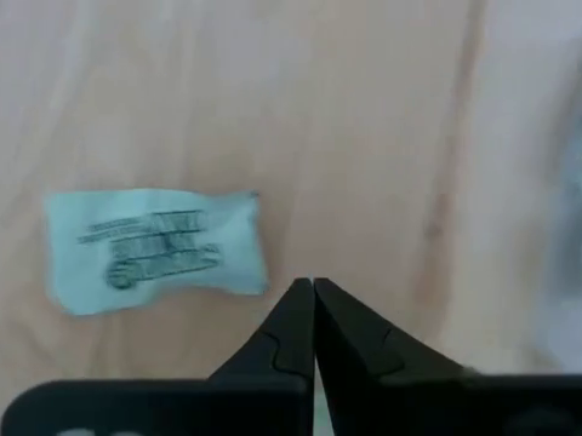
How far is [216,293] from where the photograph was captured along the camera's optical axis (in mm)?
122

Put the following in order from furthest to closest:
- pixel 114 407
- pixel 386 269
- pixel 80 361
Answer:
pixel 386 269 → pixel 80 361 → pixel 114 407

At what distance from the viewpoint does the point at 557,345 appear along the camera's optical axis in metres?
0.149

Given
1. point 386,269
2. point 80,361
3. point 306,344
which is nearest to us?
point 306,344

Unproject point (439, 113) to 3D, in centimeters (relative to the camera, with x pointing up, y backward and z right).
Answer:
(3.6, -13.8, 5.1)

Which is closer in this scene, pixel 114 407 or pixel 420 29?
pixel 114 407

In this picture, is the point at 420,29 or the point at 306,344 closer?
the point at 306,344

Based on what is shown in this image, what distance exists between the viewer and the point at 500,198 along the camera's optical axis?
14.3 centimetres

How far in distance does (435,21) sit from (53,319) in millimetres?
157

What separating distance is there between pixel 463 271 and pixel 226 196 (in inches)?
3.42

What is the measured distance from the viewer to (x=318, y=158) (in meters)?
0.129

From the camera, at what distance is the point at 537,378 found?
36mm

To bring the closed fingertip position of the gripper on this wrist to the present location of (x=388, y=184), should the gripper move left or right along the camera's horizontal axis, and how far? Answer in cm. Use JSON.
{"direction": "right", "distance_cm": 2.8}

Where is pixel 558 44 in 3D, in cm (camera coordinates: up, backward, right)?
(6.4, -14.8, 9.8)

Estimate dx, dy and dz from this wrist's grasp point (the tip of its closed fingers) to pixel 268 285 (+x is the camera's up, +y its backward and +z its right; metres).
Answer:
(-0.001, -0.016, -0.012)

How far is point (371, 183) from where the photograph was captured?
5.22 inches

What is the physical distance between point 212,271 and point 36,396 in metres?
0.086

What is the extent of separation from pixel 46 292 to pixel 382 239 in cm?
10.6

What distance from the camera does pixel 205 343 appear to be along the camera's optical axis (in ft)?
0.397

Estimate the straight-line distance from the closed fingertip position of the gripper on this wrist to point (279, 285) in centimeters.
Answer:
1.9

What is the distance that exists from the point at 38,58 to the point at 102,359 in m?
0.091

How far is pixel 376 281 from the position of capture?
0.133 metres

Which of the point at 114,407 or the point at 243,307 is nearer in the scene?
the point at 114,407

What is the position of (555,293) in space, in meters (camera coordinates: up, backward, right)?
(-0.028, -0.148, 0.098)

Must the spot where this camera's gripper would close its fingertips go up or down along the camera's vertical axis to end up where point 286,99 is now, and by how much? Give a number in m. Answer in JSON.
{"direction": "up", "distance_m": 0.058}

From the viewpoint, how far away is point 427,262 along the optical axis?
0.137 metres

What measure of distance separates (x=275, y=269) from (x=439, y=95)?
8.2 cm
